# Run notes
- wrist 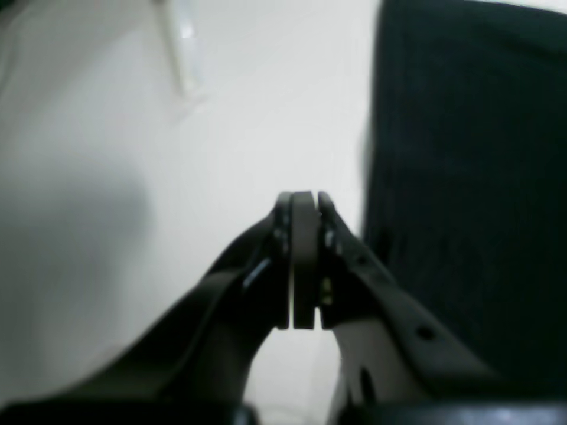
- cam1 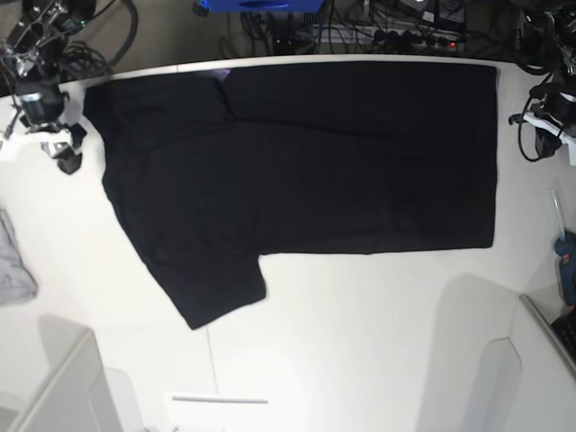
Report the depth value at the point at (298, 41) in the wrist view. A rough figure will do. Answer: The camera is 10 inches from the point at (298, 41) in the wrist view.
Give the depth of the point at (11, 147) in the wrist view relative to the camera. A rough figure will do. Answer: Roughly 10 inches.
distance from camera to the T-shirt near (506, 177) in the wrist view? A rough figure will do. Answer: The camera is 8 inches from the T-shirt near (506, 177) in the wrist view.
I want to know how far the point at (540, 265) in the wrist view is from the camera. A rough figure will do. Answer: Approximately 8 inches.
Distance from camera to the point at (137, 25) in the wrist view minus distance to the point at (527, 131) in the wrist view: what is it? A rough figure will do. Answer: By about 2 inches.
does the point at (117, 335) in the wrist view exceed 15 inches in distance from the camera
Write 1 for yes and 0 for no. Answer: 0
